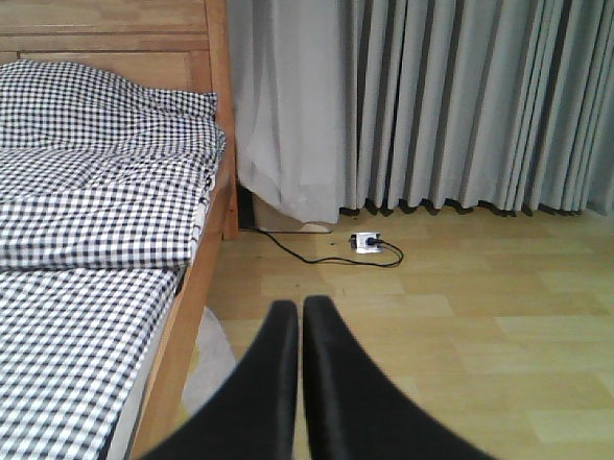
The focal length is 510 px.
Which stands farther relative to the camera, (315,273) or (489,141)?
(489,141)

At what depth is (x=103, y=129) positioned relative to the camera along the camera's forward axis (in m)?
1.559

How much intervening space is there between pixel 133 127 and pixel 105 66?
1.062 feet

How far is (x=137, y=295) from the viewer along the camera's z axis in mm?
918

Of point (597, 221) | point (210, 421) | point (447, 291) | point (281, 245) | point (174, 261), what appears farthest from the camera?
point (597, 221)

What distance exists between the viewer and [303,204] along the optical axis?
2.042 m

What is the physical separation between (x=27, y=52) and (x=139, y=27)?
38.7 centimetres

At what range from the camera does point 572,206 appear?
2274 mm

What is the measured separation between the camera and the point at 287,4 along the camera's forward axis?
1779mm

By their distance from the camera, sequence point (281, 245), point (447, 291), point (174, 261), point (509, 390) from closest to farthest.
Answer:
point (174, 261)
point (509, 390)
point (447, 291)
point (281, 245)

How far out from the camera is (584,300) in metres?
1.752

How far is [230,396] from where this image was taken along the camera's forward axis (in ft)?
0.262

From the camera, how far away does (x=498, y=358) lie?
1506 millimetres

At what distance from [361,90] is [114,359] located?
154.0 centimetres

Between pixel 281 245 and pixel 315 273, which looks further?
pixel 281 245

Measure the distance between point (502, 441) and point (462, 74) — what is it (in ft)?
4.416

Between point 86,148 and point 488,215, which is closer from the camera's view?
point 86,148

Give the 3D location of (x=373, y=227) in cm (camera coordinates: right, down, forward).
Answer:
(28.0, -0.9, 218.8)

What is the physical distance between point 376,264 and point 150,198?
105.1cm

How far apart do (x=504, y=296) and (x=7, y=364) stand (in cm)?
149.4

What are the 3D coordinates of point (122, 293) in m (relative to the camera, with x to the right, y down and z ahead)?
(-0.326, 0.112, 0.918)

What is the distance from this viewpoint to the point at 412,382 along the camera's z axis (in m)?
1.416

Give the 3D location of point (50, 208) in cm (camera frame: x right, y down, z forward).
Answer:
(-50.6, -4.4, 101.9)
